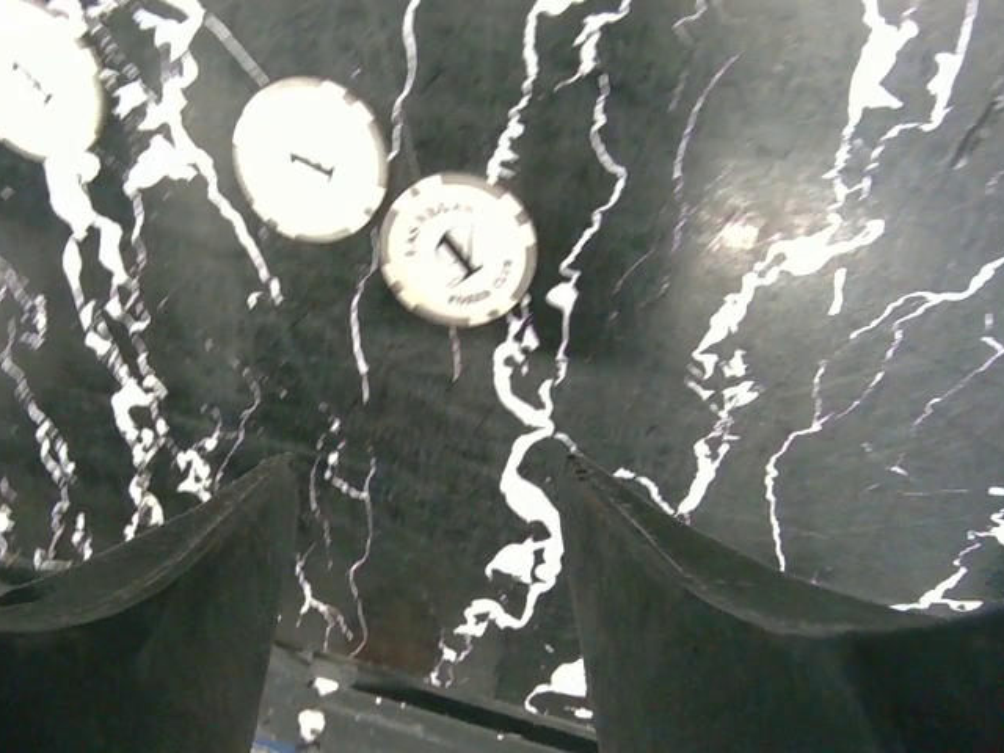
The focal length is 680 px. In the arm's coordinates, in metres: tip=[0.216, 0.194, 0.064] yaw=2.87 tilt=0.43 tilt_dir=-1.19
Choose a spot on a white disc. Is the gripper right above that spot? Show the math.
White disc: pixel (309, 145)
Spot straight below the gripper: (472, 363)
Offset right in the picture ≈ -0.041 m
Offset up in the picture ≈ 0.057 m
Picture right, in the arm's axes = (cos(yaw), sin(yaw)) = (cos(2.87), sin(2.87)) = (-0.963, 0.268)
Picture up, in the arm's axes = (-sin(yaw), cos(yaw)) = (-0.268, -0.963)
Move = offset right × picture right + offset up × picture up = -0.041 × (-0.963, 0.268) + 0.057 × (-0.268, -0.963) = (0.024, -0.066) m
Goal = tip + move = (0.216, 0.194) + (0.024, -0.066) = (0.240, 0.128) m
Length of the move = √(0.024² + (-0.066)²) = 0.070 m
Lined up (within 0.02 m)? 0.070 ≥ 0.02, so no
